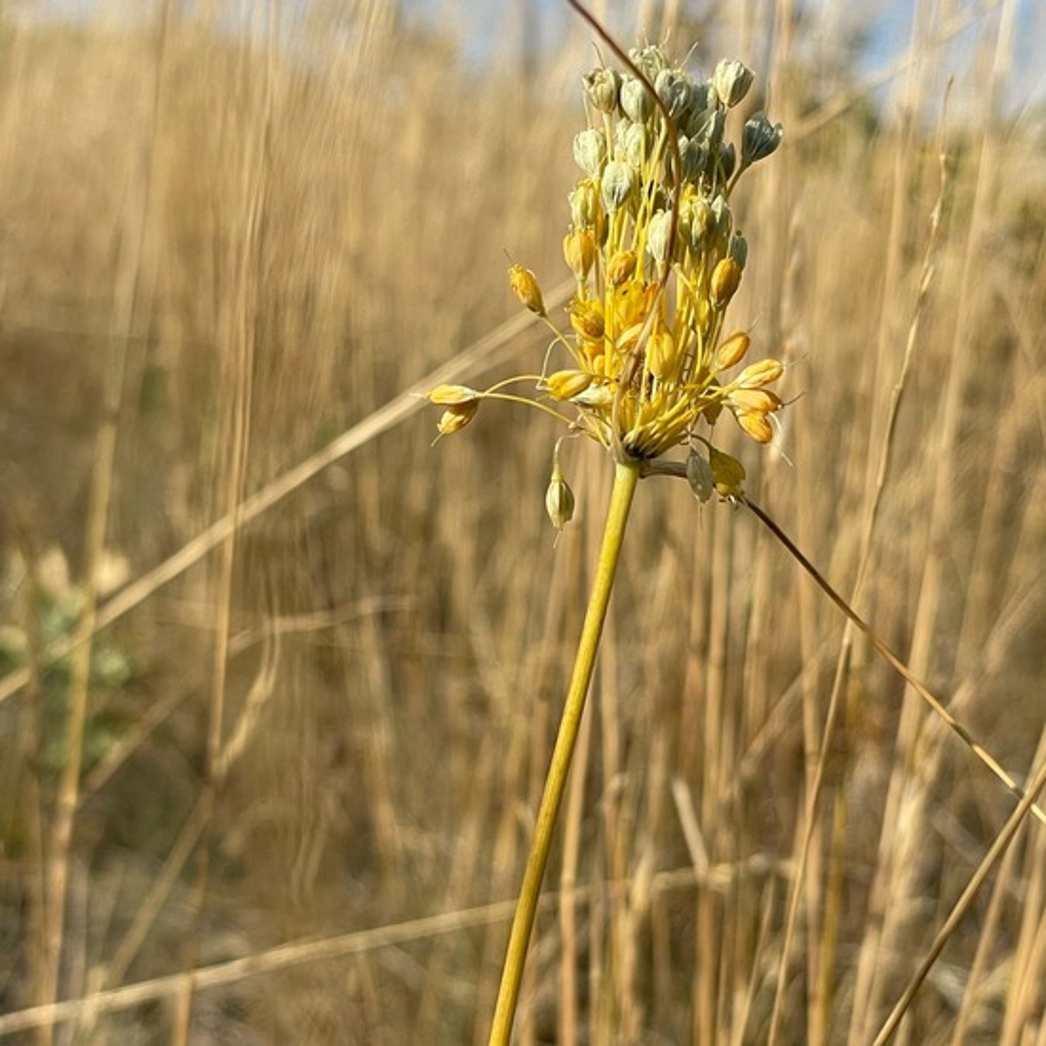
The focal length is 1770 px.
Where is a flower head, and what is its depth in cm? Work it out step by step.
Pixel: (657, 263)
Edges: (649, 457), (664, 54)
Size in pixels = √((664 - 649)² + (457 - 54)²) = 403 px
True size ≈ 4.0 cm
Depth = focal length · true size / size in pixels = 1770 · 4.0 / 403 = 17.6 cm
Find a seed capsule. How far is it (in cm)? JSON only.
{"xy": [560, 497], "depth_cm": 18.2}
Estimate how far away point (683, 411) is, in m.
0.173
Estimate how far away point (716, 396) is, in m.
0.175
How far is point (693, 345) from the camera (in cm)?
17.6
